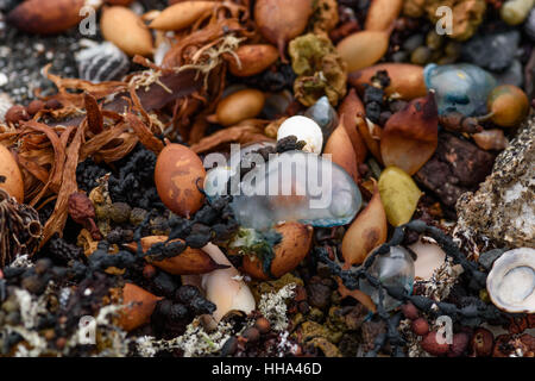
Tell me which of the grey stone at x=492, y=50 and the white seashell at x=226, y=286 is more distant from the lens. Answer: the grey stone
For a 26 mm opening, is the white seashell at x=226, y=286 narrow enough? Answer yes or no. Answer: yes
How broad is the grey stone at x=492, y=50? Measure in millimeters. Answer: ~15 mm
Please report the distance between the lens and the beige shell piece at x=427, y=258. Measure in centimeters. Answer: ~28.6 cm
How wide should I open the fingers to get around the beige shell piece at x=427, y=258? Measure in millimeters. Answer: ~13 mm
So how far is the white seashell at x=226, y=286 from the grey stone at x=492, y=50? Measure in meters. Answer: ~0.147 m
